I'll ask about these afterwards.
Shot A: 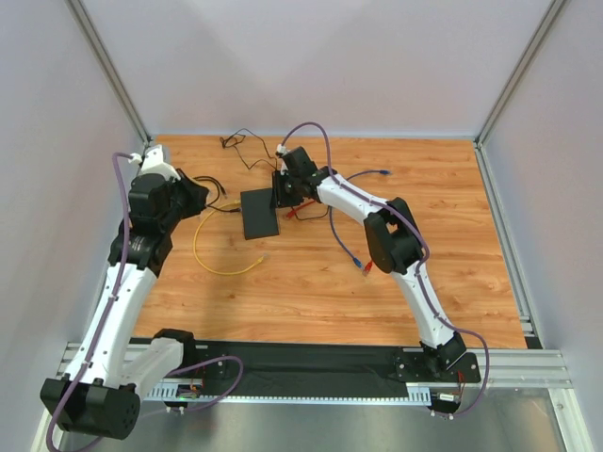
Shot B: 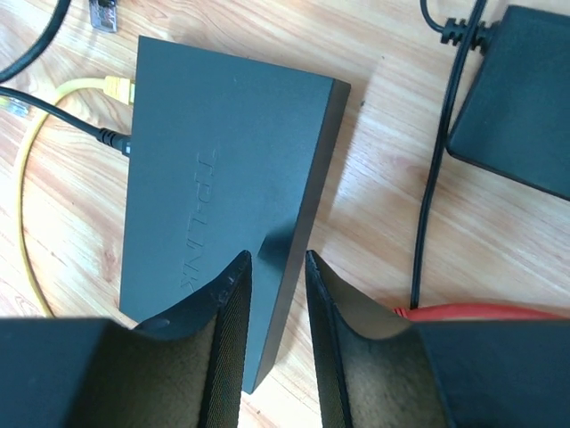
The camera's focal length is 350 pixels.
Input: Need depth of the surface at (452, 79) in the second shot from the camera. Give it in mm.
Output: 125
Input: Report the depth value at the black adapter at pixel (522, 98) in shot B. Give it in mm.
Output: 95
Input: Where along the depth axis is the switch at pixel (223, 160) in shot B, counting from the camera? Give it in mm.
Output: 152
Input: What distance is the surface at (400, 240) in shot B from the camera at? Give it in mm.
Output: 150
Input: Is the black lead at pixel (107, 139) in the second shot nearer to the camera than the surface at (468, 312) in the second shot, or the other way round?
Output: surface at (468, 312) in the second shot
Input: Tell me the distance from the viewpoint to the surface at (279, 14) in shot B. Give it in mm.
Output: 152
